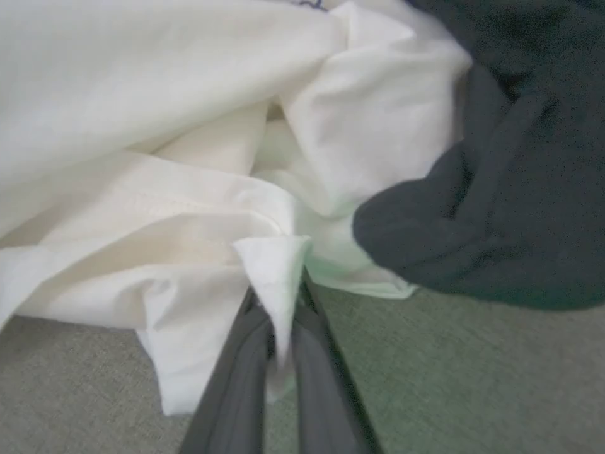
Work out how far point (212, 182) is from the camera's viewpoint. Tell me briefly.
About 10.8cm from the camera.

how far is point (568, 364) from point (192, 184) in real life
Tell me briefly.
~14.7cm

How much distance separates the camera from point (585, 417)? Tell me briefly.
That's 11.0cm.

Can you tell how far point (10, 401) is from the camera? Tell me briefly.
Somewhere near 10.9cm.

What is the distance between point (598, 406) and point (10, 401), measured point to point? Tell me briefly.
Around 21.8cm, point to point.

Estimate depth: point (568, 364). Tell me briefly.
It's about 11.2cm away.

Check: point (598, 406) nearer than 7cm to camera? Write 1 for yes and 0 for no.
0

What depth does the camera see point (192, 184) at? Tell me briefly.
It's 10.7cm away.

